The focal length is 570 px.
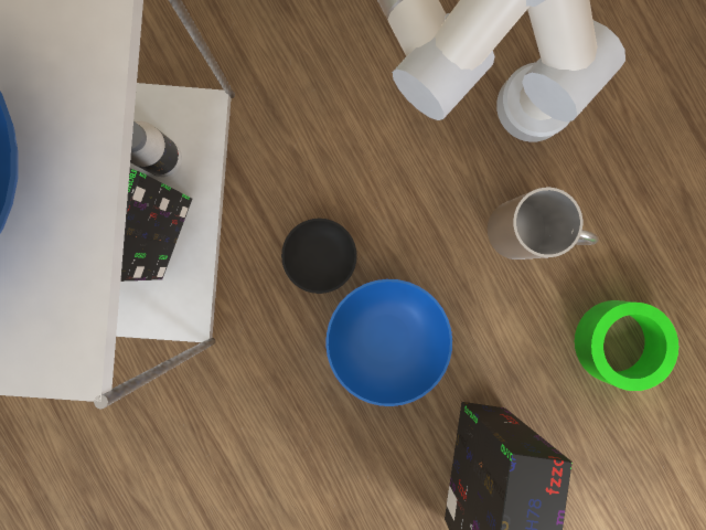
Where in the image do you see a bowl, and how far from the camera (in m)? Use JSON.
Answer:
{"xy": [319, 255], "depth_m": 0.702}

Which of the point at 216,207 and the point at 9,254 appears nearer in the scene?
the point at 9,254

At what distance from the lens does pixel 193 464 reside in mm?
698

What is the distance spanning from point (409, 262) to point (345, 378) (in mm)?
163

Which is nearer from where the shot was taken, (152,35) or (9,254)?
(9,254)

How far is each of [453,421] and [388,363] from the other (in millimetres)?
110

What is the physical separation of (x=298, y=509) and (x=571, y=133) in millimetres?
583

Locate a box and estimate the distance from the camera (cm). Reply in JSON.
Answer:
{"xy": [504, 475], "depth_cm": 51.3}

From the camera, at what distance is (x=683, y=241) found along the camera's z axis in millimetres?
719

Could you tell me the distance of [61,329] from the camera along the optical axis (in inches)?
14.62

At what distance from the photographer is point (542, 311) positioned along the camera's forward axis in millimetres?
712

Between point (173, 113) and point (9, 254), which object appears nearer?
point (9, 254)

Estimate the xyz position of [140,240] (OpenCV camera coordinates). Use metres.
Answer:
(-0.212, -0.025, 0.564)

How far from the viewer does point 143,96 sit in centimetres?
68.5

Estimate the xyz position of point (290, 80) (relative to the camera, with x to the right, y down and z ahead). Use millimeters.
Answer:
(-78, -231, 708)

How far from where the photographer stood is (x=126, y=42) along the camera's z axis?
37.5 cm

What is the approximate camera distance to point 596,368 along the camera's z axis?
0.667m

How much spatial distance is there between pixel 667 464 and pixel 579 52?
1.704 feet

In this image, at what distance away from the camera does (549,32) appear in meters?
0.521
